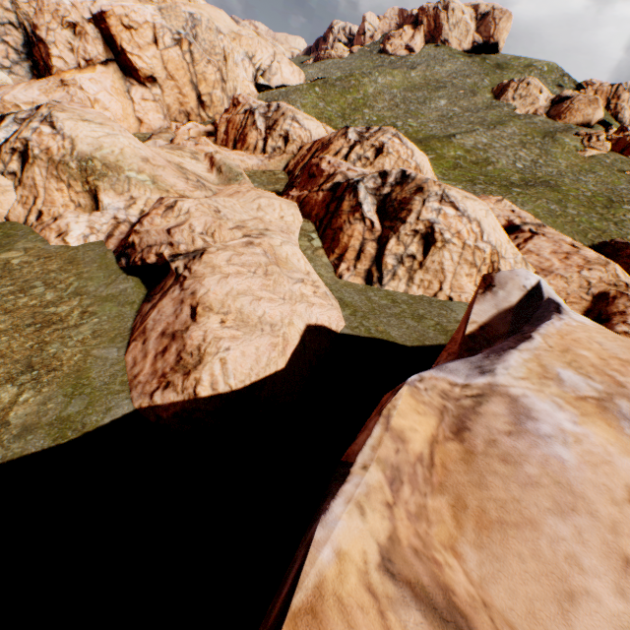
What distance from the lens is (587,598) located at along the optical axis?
3.02 m

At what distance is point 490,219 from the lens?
20.7 meters

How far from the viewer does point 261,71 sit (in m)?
67.1

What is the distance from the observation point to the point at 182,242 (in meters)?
15.0

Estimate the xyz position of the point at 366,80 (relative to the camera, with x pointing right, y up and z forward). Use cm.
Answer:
(1187, 5394, 7238)

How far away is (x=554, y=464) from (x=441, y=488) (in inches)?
60.0

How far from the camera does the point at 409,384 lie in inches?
179

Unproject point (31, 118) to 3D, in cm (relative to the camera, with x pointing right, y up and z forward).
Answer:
(-1876, 1298, 2081)

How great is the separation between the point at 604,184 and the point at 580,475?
57883mm

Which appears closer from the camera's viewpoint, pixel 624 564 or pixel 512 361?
pixel 624 564

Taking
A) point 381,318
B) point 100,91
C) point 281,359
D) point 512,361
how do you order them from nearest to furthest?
1. point 512,361
2. point 281,359
3. point 381,318
4. point 100,91

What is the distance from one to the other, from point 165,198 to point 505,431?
18.9m

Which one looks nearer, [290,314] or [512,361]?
[512,361]

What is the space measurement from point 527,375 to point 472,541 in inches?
119

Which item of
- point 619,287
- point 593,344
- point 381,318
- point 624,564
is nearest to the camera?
point 624,564

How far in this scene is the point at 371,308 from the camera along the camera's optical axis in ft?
57.5

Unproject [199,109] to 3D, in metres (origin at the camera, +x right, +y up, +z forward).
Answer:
(-19.87, 35.27, 54.12)

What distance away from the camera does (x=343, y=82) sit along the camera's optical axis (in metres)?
70.9

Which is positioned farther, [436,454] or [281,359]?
[281,359]

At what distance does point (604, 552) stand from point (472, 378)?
2.39m

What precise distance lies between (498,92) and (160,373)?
318 ft

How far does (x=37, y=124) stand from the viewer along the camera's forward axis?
66.8ft

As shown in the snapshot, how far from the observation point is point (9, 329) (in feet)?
42.7
